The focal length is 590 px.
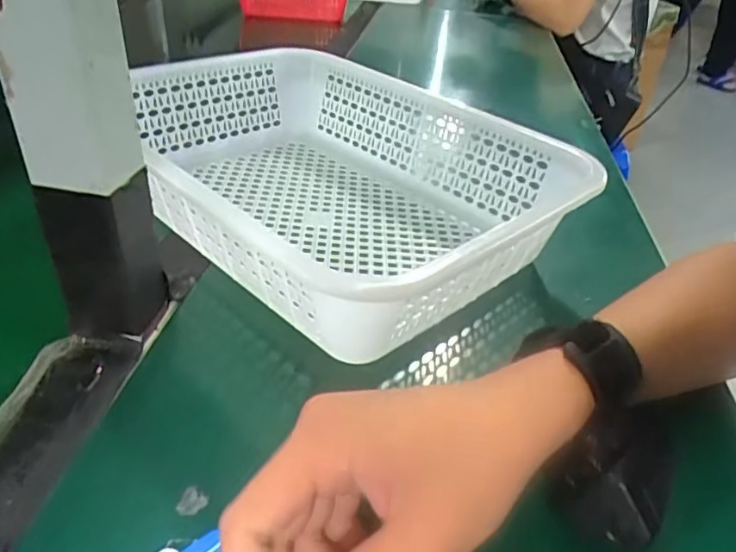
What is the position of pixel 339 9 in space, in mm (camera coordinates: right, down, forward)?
(-59, -560, 1229)

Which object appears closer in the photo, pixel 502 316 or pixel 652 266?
pixel 502 316

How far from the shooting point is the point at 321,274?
0.277 meters

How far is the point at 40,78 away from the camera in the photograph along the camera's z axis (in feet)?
0.842

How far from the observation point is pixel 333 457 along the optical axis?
0.201 m

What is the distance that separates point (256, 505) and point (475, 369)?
7.53 inches

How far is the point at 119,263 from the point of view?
0.310m

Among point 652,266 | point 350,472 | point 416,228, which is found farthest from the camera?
point 652,266

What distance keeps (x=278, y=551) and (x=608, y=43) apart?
5.870 feet

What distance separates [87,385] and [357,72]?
1.296 feet

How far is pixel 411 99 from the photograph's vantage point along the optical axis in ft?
1.750

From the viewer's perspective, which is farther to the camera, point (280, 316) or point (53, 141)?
point (280, 316)

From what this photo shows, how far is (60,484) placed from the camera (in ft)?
0.882

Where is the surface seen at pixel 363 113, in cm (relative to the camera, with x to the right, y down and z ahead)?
(-0.5, -16.1, 58.0)

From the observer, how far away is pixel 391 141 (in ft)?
1.830

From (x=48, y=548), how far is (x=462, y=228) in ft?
1.192

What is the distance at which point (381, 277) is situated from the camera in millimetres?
432

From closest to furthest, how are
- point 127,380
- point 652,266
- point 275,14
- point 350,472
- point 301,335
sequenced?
point 350,472 < point 127,380 < point 301,335 < point 652,266 < point 275,14

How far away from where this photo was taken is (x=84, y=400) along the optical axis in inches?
12.07

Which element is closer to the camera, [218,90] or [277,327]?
[277,327]

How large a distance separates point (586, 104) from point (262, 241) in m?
1.597

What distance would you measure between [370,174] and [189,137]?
0.577 feet

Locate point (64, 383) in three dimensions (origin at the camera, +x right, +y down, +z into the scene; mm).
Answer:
(-164, 58, 316)
